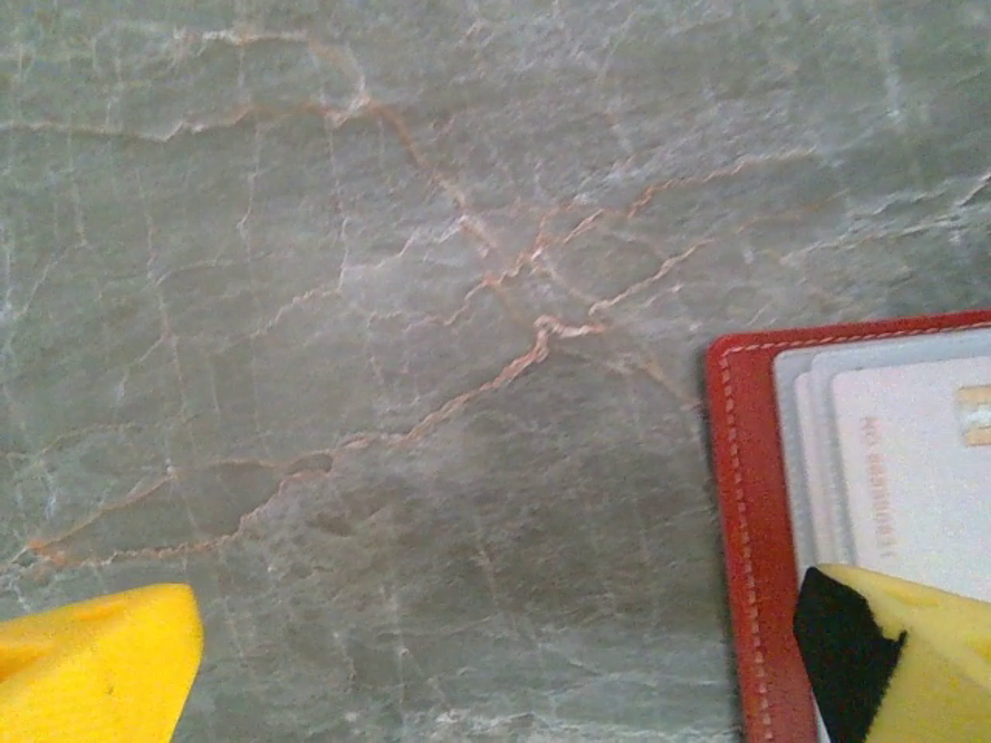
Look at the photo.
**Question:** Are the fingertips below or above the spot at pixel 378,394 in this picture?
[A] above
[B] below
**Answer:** B

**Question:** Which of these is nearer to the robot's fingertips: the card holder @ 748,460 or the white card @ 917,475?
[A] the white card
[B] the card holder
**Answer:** B

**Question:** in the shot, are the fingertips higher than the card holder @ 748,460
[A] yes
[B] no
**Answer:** B

